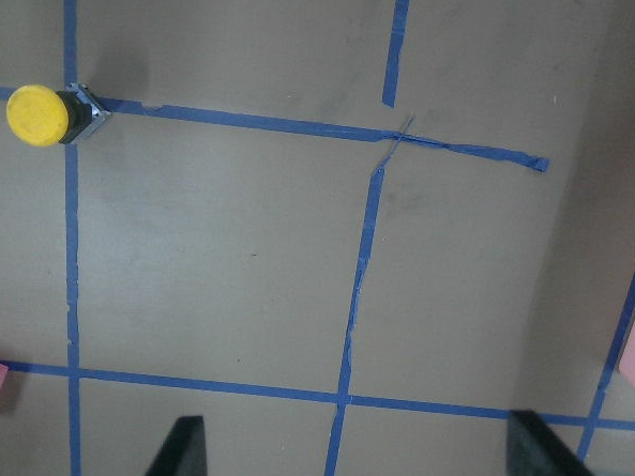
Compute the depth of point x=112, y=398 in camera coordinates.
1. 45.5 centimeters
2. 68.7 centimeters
1.

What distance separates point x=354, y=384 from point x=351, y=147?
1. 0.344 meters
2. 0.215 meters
2.

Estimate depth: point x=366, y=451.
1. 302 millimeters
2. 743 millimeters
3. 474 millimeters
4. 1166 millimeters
3.

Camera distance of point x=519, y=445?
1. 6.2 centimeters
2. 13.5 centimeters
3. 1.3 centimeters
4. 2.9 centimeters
2.

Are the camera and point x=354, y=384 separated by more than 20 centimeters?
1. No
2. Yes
2.

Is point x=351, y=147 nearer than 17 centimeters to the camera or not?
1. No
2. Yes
1.

